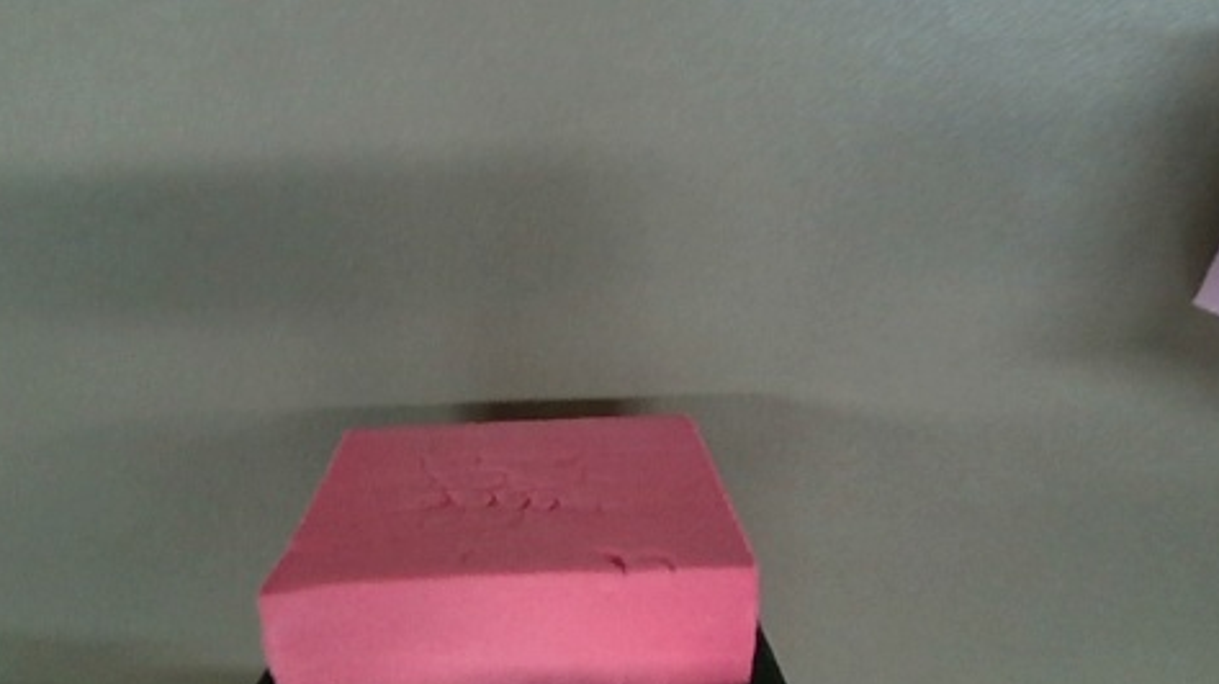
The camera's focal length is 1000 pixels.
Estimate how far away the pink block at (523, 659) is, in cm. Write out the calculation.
Physical size ≈ 6.0 cm
Opposite edges: (268, 659), (749, 659)
Apparent size = 749 − 268 = 481 px
Depth = focal length × physical size / apparent size = 1000 × 6.0 / 481 = 12.5 cm
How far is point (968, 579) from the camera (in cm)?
20.4
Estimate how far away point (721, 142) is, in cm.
18.9
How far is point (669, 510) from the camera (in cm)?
14.0
